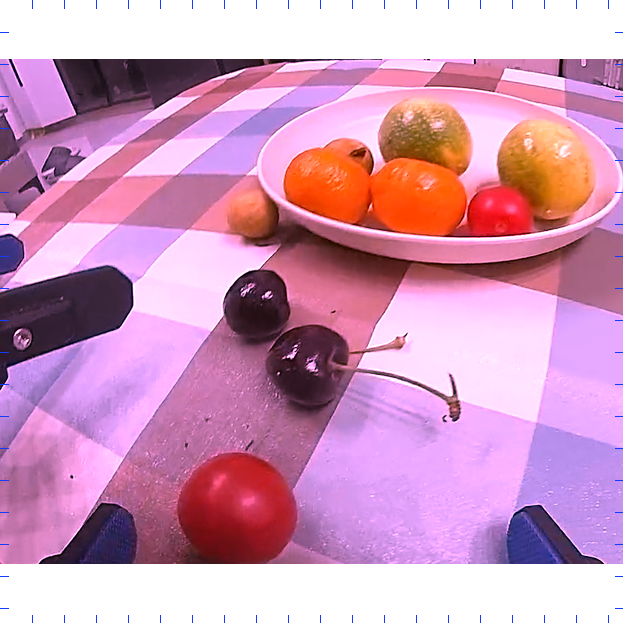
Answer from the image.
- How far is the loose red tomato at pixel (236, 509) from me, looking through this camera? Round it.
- 0.11 m
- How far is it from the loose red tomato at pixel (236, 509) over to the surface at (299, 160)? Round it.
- 0.16 m
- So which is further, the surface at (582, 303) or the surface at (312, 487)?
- the surface at (582, 303)
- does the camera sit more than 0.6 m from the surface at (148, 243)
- no
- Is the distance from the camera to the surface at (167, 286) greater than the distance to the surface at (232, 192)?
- no
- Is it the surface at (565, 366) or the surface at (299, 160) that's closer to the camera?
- the surface at (565, 366)
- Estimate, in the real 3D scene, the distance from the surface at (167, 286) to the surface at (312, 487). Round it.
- 0.14 m
